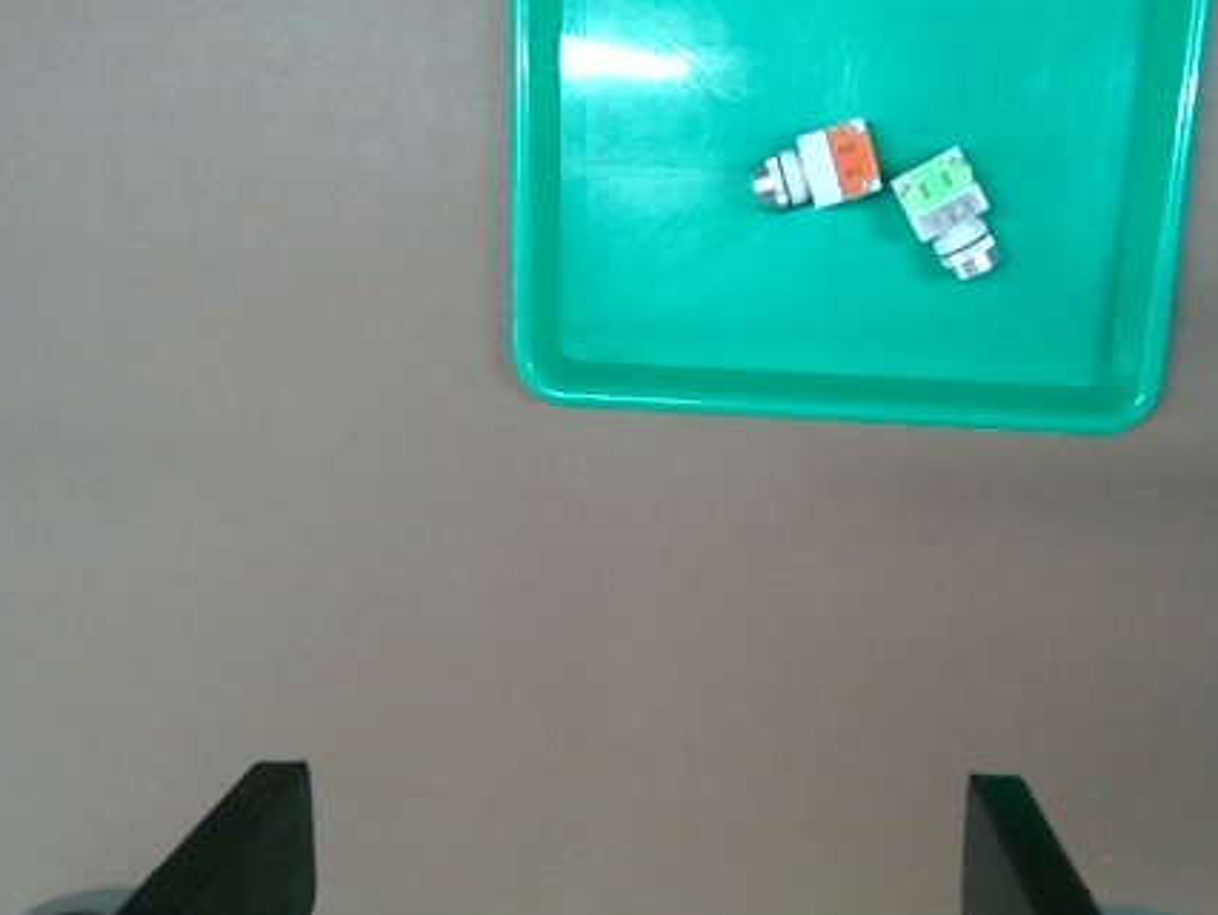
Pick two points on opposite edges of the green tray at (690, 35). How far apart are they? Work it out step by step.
Actual size ≈ 33.5 cm
Opposite edges: (515, 161), (1184, 171)
Size in the image = √((1184 - 515)² + (171 - 161)²) = 669 px
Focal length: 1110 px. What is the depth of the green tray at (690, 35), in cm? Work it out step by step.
Depth = focal length × actual size / size in the image = 1110 × 33.5 / 669 = 55.6 cm
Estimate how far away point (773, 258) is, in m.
0.590
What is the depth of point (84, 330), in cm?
63.3
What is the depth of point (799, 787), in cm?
66.3
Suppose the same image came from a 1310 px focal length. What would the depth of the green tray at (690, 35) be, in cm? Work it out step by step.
Depth = focal length × actual size / size in the image = 1310 × 33.5 / 669 = 65.6 cm
